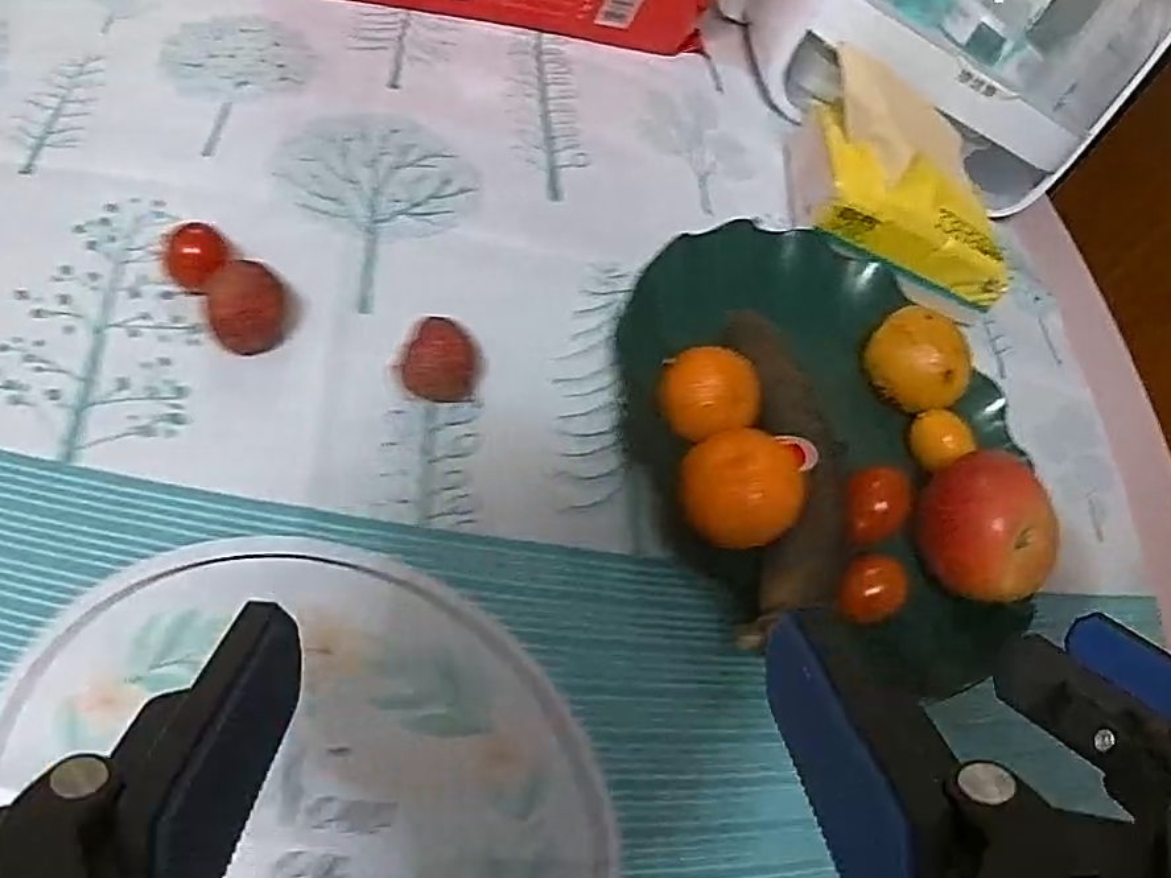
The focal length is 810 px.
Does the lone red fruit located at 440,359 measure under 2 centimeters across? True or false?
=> false
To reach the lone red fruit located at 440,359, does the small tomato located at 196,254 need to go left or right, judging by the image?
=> right
